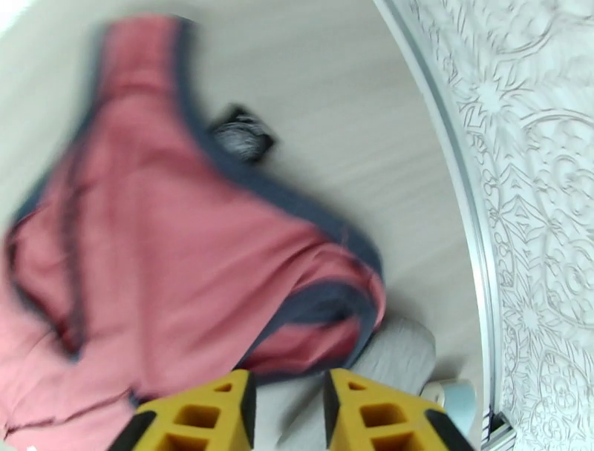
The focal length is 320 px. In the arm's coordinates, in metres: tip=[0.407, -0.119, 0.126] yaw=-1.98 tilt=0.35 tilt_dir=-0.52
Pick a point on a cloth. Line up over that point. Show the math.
Cloth: pixel (163, 268)
Going straight down, the gripper lands at: (291, 280)
Gap right in the image ≈ -0.088 m
Gap up in the image ≈ 0.007 m
Image right, in the arm's axes = (cos(yaw), sin(yaw)) = (cos(-1.98), sin(-1.98)) = (-0.398, -0.917)
Image up, in the arm's axes = (-sin(yaw), cos(yaw)) = (0.917, -0.398)
Move = gap right * image right + gap up * image up = -0.088 * (-0.398, -0.917) + 0.007 * (0.917, -0.398) = (0.041, 0.078) m
Target = tip + move = (0.407, -0.119) + (0.041, 0.078) = (0.448, -0.041) m
Distance to move = sqrt(0.041^2 + 0.078^2) = 0.088 m
Lined up to begin with (within 0.02 m)? 0.088 >= 0.02, so no
